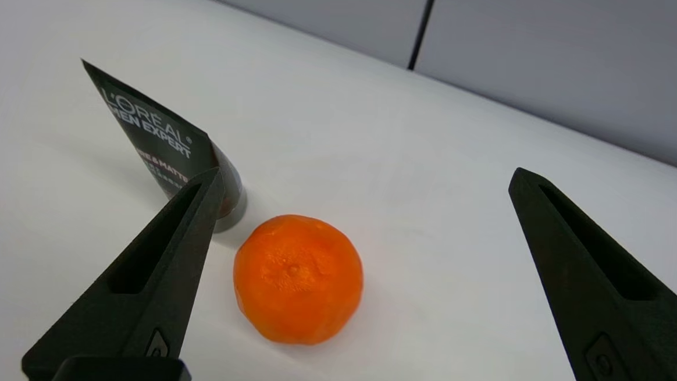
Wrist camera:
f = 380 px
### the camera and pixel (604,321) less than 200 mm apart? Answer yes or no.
Yes.

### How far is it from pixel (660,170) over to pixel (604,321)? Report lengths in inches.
Roughly 12.8 in in a straight line.

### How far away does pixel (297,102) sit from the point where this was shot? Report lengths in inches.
About 13.2 in.

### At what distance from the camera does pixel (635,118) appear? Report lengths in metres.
Maybe 0.316 m.

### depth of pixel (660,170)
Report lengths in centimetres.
Looks like 31.9 cm.

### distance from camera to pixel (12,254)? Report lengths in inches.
Depth: 10.2 in.

